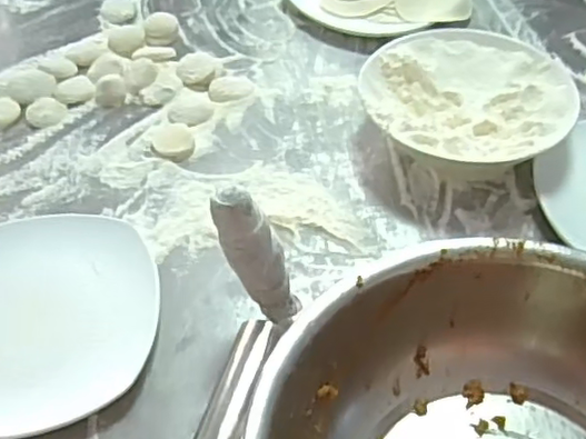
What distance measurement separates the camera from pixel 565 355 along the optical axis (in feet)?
1.421

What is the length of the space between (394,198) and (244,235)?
0.625ft

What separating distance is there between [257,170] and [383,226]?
0.120 meters

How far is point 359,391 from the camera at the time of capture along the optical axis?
1.412ft

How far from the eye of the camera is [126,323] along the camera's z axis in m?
0.480

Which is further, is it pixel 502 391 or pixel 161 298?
pixel 161 298

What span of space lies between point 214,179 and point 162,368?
0.180 m

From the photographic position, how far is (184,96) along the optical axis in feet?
2.137

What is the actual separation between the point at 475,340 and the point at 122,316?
24.0 centimetres

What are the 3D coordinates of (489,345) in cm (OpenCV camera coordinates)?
(12.6, 8.0, 44.6)

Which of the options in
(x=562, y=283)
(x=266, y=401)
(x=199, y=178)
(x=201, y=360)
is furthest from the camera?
(x=199, y=178)

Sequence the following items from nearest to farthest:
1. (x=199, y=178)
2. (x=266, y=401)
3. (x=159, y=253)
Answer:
(x=266, y=401) → (x=159, y=253) → (x=199, y=178)

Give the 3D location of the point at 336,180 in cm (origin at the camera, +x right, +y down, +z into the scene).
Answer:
(3.6, -3.3, 57.8)

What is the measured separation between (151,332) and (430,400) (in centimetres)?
19.2

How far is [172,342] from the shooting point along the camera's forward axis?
1.551 feet

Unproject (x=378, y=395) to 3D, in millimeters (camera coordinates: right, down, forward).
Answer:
(54, 111, 438)

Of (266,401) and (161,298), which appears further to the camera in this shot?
(161,298)

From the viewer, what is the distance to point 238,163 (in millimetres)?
594

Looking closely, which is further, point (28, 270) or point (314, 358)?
point (28, 270)

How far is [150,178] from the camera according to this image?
58.5 centimetres

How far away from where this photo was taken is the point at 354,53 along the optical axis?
2.273 ft

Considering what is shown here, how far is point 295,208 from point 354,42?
9.29 inches

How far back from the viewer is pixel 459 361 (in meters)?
0.449
